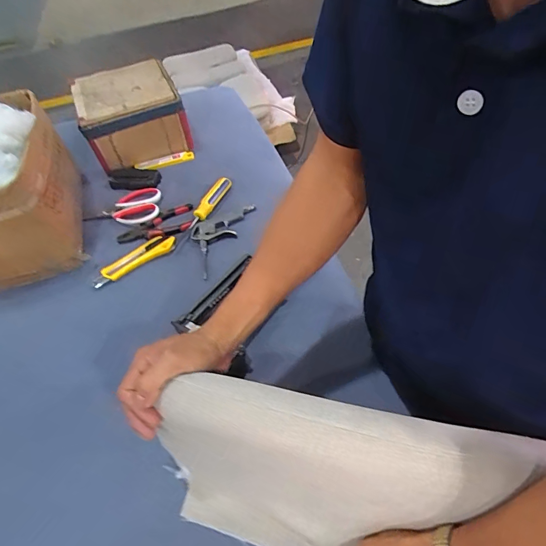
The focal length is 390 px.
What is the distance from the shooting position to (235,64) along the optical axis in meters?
2.245

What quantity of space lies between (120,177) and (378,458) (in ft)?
2.523

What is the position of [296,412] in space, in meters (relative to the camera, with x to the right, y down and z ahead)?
(0.020, 0.119, 0.328)

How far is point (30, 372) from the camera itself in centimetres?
58.4

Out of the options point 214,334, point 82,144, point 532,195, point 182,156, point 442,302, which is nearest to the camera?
point 532,195

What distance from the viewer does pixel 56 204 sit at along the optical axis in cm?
66.2

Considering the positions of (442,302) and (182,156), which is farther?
(182,156)

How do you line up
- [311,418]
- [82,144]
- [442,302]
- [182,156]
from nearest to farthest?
[442,302]
[311,418]
[182,156]
[82,144]

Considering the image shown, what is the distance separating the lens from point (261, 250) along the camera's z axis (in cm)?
42.0

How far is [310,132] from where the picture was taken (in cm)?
217.1

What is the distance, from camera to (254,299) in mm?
416

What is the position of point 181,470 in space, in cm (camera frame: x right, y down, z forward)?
(-11.4, 24.7, 48.3)

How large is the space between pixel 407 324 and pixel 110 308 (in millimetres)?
500

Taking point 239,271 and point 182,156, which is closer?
point 239,271

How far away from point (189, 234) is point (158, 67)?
446 millimetres

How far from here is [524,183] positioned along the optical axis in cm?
17.9

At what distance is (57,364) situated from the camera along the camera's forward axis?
1.990 ft

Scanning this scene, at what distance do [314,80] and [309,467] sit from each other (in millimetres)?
359

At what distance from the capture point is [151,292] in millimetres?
689

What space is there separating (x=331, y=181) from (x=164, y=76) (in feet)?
2.146

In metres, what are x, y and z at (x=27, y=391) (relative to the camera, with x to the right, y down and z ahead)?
(-0.366, 0.177, 0.578)

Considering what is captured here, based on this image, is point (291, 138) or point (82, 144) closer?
point (82, 144)

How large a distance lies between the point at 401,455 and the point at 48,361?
54.3cm
